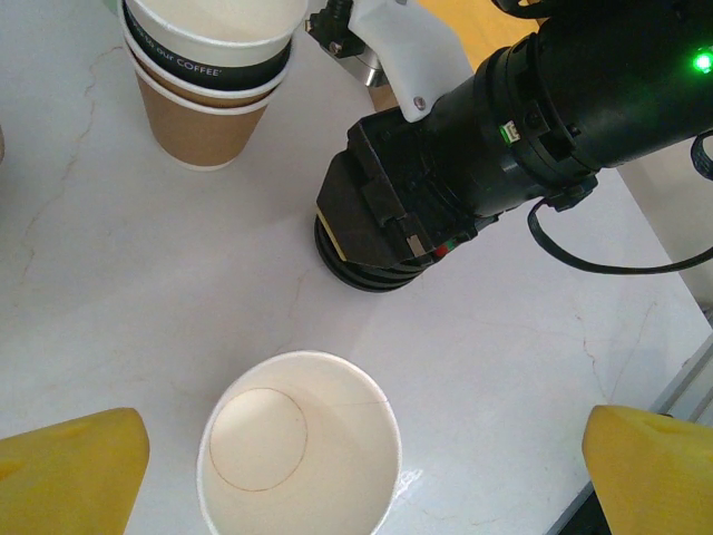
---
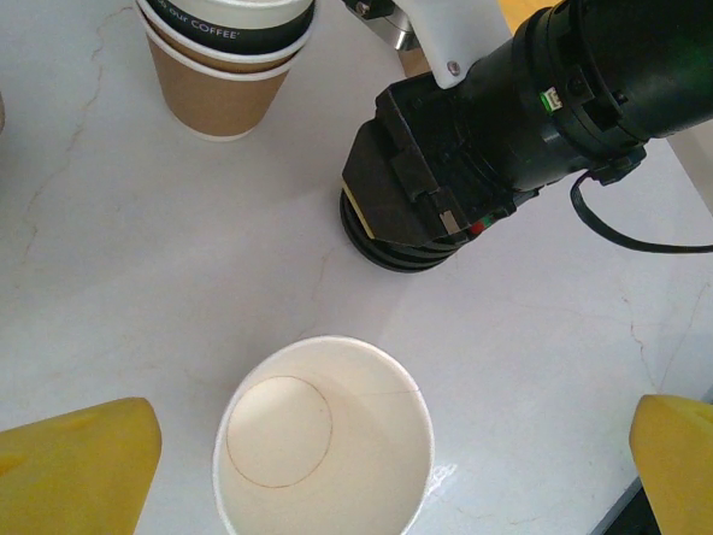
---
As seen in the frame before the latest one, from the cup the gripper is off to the right.
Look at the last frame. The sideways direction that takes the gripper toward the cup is left.
